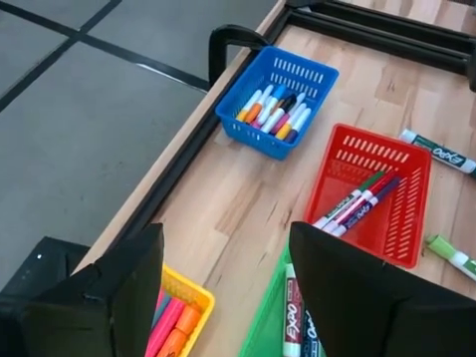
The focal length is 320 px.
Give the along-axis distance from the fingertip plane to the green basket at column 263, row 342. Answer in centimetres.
16.4 centimetres

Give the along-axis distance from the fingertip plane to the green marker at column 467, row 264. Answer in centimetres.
20.2 centimetres

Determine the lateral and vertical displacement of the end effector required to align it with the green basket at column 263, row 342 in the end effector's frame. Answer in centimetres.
right: 5.6 centimetres, down: 21.8 centimetres

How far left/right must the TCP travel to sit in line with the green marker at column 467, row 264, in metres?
right: 0.282 metres

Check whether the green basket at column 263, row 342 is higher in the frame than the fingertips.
no

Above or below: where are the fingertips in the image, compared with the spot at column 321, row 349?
above

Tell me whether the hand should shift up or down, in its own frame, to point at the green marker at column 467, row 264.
down

